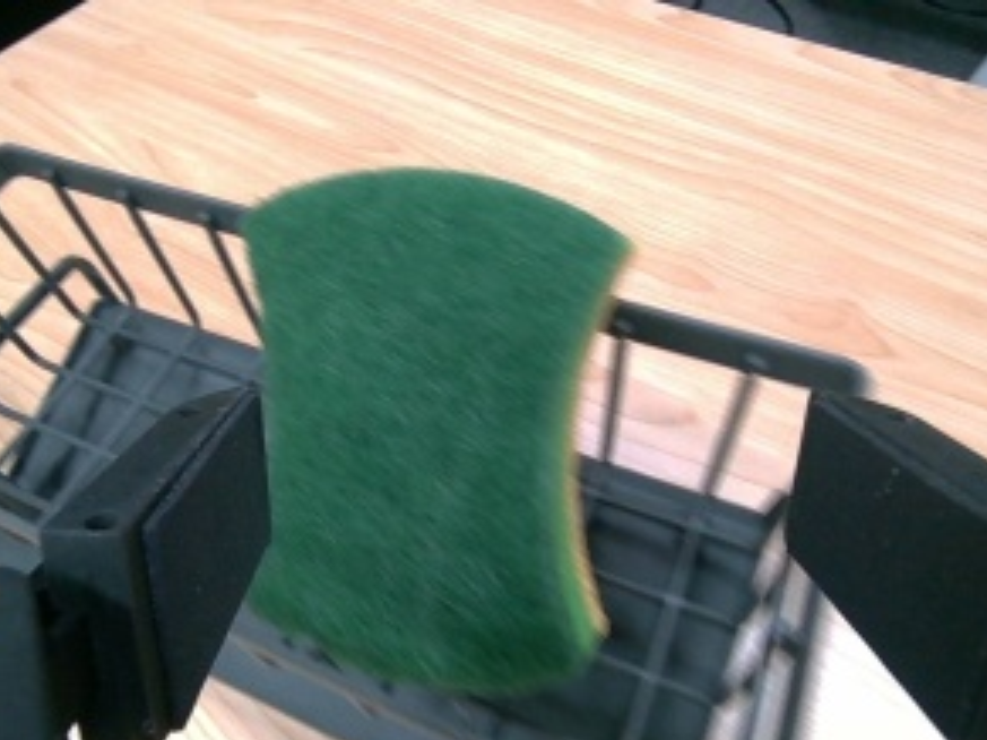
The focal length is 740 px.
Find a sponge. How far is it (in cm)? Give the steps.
Position in the image: (429, 422)
Endpoints: (408, 679), (439, 171)
Apparent span = √((439 - 408)² + (679 - 171)²) = 509 px
Physical span ≈ 9.8 cm
Depth = focal length × physical span / apparent span = 740 × 9.8 / 509 = 14.2 cm
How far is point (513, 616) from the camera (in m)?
0.138
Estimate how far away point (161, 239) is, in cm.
32.7
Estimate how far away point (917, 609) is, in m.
0.077
